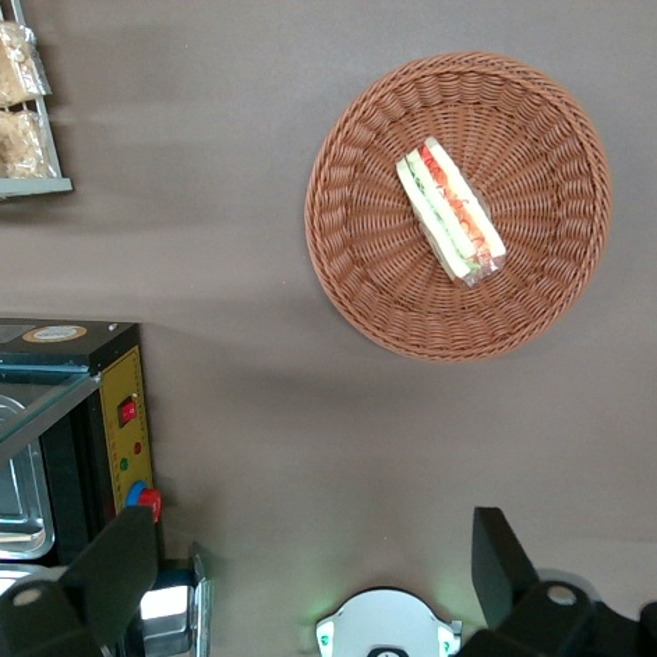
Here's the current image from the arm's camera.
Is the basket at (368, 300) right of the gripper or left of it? I'd say right.
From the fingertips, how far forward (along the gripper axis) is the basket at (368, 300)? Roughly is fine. 42 cm in the pointing direction.
